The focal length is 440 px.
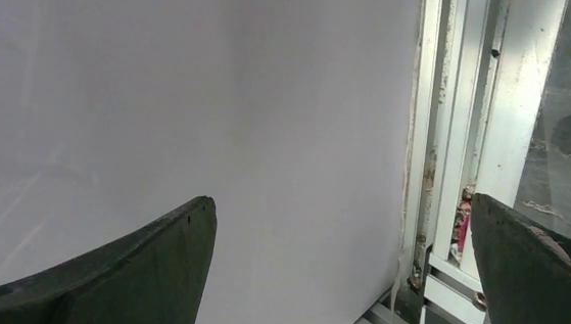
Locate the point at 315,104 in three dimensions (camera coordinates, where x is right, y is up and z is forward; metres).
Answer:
(0.014, 0.026, 0.198)

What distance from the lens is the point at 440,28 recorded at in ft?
0.678

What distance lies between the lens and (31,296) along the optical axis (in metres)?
0.074

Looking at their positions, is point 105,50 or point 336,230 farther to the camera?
point 336,230

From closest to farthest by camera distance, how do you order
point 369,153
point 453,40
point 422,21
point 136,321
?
point 136,321
point 453,40
point 422,21
point 369,153

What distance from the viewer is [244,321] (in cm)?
23.3

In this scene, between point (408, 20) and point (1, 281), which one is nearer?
point (1, 281)

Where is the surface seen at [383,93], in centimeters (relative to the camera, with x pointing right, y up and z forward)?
(5.2, 3.6, 22.8)

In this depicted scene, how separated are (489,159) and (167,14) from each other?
142 millimetres

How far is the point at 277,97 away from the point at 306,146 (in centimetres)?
3.4

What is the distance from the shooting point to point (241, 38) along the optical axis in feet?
0.522

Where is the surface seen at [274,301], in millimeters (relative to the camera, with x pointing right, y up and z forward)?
(-5, -74, 242)

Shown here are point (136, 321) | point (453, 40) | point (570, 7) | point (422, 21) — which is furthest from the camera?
point (422, 21)

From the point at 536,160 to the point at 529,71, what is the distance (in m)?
0.034

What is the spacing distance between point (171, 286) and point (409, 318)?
221 millimetres

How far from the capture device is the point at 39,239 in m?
0.144

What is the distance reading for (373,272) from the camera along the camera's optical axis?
0.304 metres

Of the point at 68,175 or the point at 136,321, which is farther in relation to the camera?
the point at 68,175

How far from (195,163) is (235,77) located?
3.5 cm

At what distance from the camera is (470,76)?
19.0cm

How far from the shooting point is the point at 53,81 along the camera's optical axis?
12.8 centimetres

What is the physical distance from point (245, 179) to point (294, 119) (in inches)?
1.31

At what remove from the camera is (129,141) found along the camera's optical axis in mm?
149
